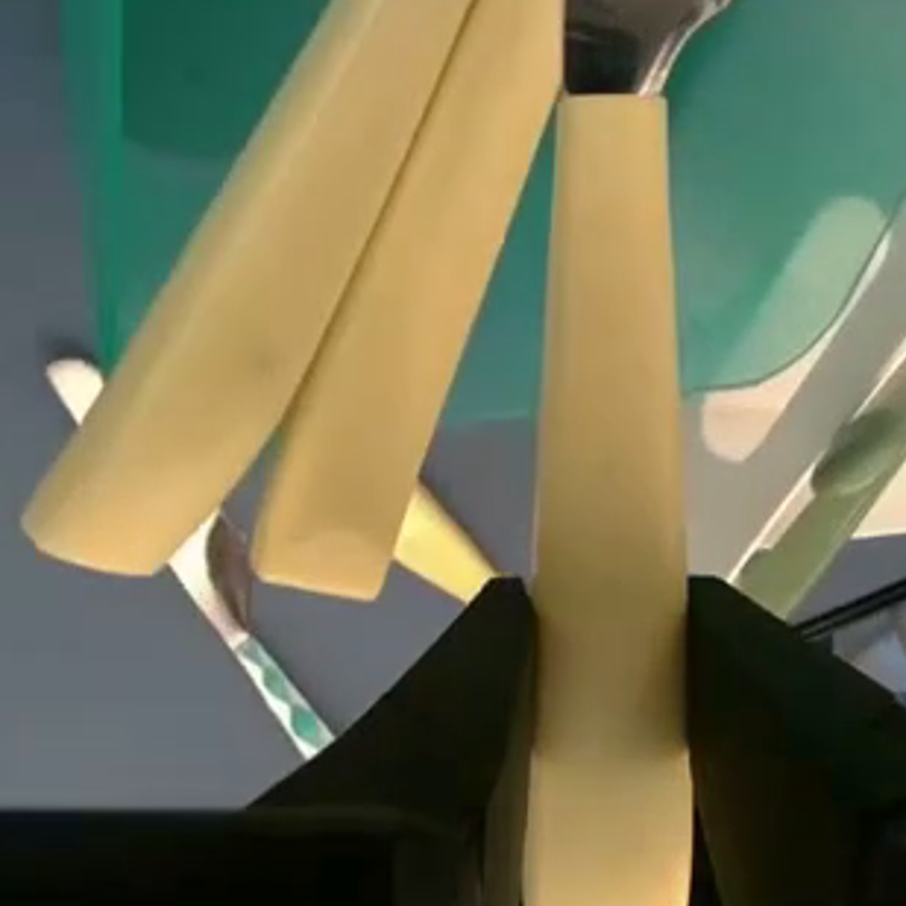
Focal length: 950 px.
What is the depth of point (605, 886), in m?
0.094
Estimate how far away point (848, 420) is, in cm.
17.7
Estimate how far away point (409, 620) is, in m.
0.306
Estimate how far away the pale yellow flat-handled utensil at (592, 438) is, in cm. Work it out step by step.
True size ≈ 1.4 cm
Edges: (541, 436), (678, 443)
Apparent size = sqrt((678 - 541)^2 + (443 - 436)^2) = 137 px
Depth = focal length * true size / apparent size = 950 * 1.4 / 137 = 9.7 cm
